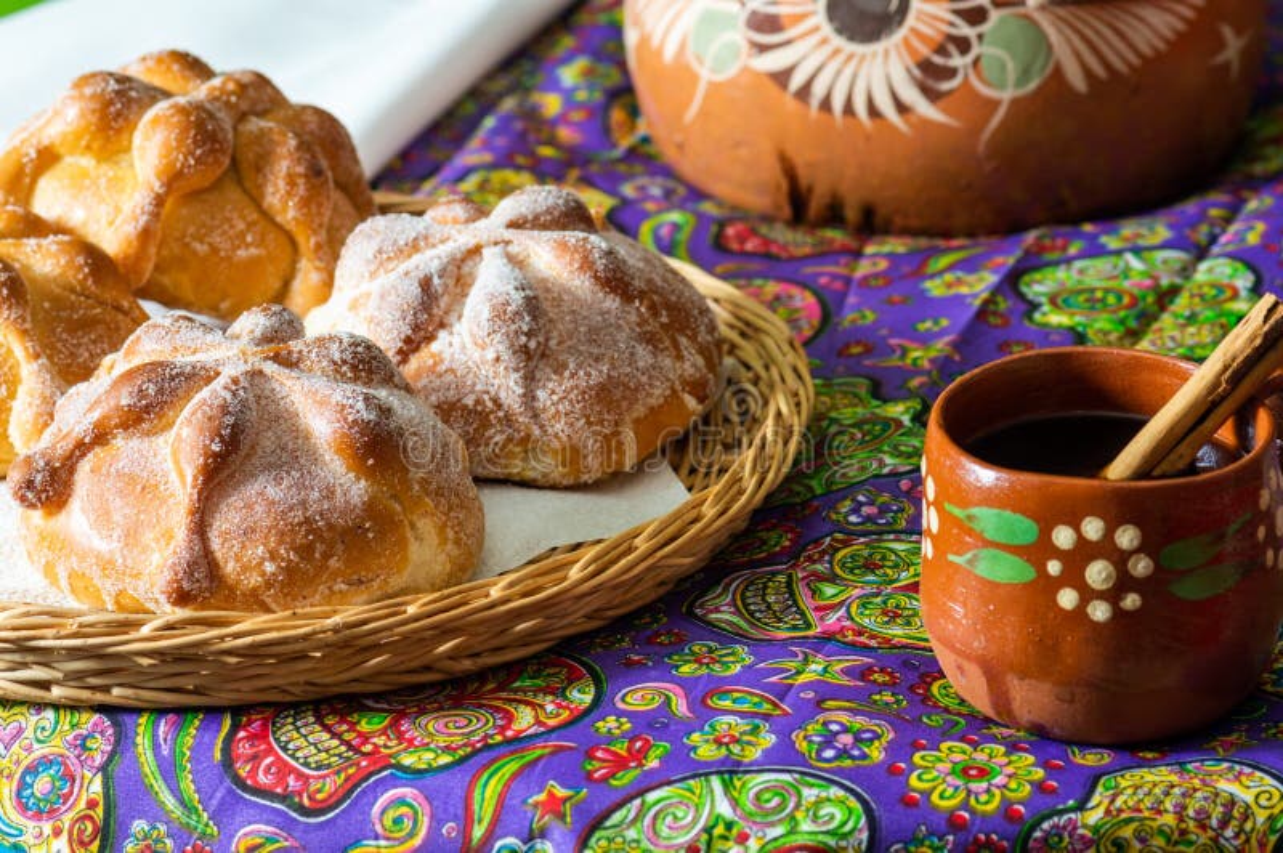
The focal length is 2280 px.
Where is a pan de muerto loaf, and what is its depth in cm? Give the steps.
Position in the image: (247, 473)
Edge pixels: (10, 473), (472, 483)
Span in the image = sqrt((472 - 10)^2 + (483 - 473)^2) = 462 px
Actual span ≈ 12.0 cm
Depth = focal length * actual span / span in the image = 2280 * 12.0 / 462 = 59.2 cm
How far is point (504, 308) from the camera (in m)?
0.652
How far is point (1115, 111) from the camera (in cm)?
82.6
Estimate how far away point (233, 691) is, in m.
0.584
